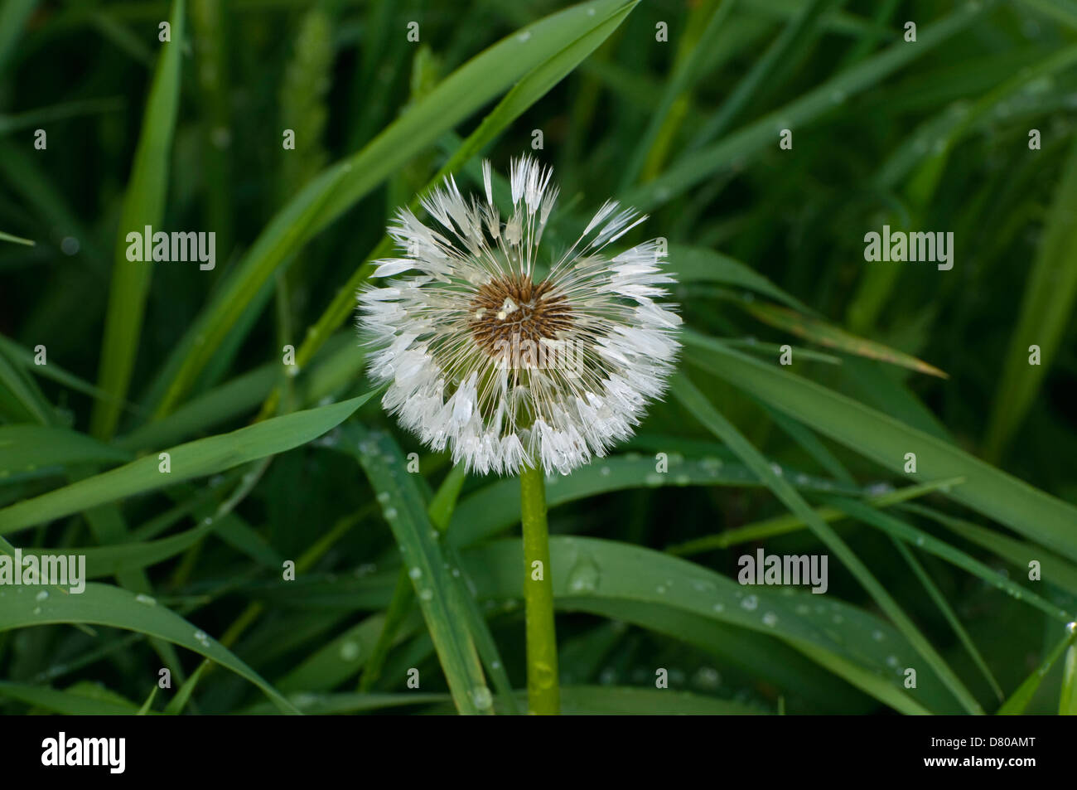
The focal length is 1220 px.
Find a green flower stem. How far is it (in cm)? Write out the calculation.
Location: (538, 596)
Edges: (531, 467), (546, 714)
Span in pixels = sqrt((546 - 531)^2 + (714 - 467)^2) = 247 px
Actual span: about 3.2 cm
Distance from the camera = focal length * actual span / span in pixels = 1220 * 3.2 / 247 = 15.8 cm
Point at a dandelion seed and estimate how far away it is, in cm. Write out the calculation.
Location: (518, 329)
Edges: (361, 292), (668, 374)
Span in pixels = sqrt((668 - 361)^2 + (374 - 292)^2) = 318 px
Actual span: about 4.0 cm
Distance from the camera = focal length * actual span / span in pixels = 1220 * 4.0 / 318 = 15.3 cm
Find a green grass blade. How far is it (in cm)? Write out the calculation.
Location: (715, 602)
Edges: (466, 554), (952, 700)
Span in pixels = sqrt((952 - 466)^2 + (700 - 554)^2) = 507 px
Actual span: about 8.0 cm
Distance from the camera = focal length * actual span / span in pixels = 1220 * 8.0 / 507 = 19.3 cm
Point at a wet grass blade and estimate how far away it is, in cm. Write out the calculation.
Location: (819, 532)
Edges: (678, 377), (981, 710)
Span in pixels = sqrt((981 - 678)^2 + (710 - 377)^2) = 450 px
Actual span: about 6.9 cm
Distance from the camera = focal length * actual span / span in pixels = 1220 * 6.9 / 450 = 18.7 cm
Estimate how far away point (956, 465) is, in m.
0.19
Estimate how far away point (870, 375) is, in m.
0.22
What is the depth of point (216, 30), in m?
0.25
